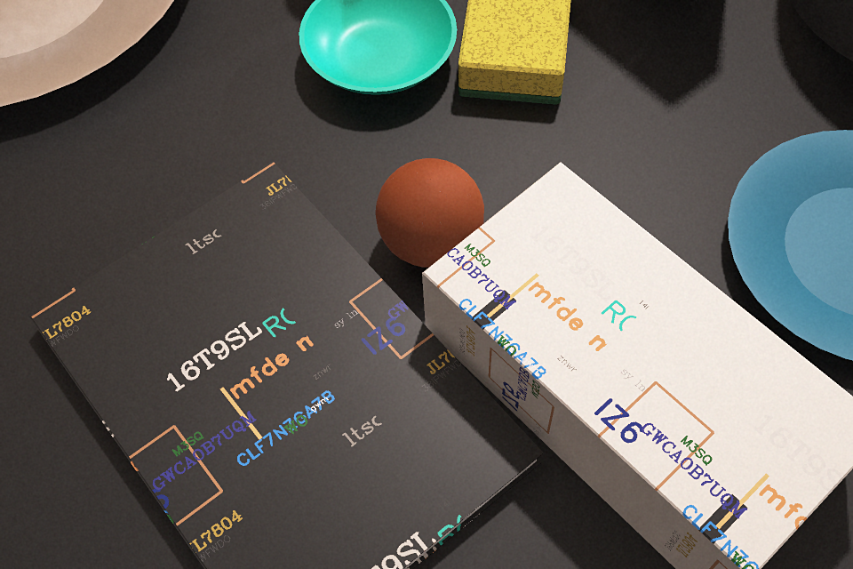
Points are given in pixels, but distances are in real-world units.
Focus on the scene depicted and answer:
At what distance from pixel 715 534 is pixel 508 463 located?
0.102 m

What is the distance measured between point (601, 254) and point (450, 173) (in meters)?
0.088

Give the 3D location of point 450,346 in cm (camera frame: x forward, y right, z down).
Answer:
(50.1, 1.2, 3.1)

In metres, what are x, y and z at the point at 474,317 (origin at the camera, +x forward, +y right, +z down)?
(0.453, 0.022, 0.015)

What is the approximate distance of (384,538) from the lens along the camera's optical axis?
1.470 ft

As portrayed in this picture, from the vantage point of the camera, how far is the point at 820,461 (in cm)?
41.4

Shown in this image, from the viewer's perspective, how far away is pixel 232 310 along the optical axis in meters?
0.509

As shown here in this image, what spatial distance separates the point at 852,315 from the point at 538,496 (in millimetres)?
190

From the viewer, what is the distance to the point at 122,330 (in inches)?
19.89

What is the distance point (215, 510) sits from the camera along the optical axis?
0.457 metres

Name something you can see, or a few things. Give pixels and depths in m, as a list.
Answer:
- ball (427, 210): 0.490 m

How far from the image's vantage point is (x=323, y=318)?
19.89 inches

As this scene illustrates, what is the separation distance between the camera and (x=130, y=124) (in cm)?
59.0

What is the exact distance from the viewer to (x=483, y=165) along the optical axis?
568mm

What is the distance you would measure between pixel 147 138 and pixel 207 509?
9.34 inches

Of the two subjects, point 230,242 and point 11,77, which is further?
point 11,77

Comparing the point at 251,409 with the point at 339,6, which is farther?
the point at 339,6

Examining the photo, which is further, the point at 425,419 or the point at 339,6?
the point at 339,6
